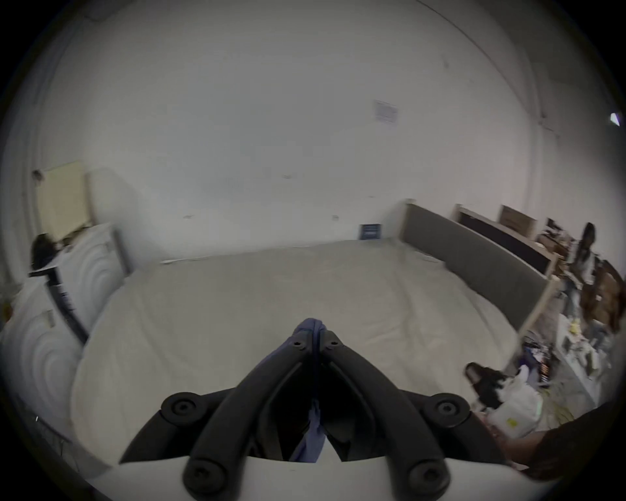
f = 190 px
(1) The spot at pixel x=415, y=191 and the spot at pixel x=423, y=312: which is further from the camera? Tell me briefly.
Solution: Farther: the spot at pixel x=415, y=191
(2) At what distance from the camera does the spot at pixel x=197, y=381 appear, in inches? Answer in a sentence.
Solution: The depth is 15.5 inches.
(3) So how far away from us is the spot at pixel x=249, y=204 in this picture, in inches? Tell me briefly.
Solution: Around 42.3 inches.
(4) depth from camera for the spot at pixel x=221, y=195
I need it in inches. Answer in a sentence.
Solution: The depth is 39.1 inches.
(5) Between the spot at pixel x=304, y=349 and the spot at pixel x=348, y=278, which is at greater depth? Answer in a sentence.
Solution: The spot at pixel x=348, y=278 is the farther one.
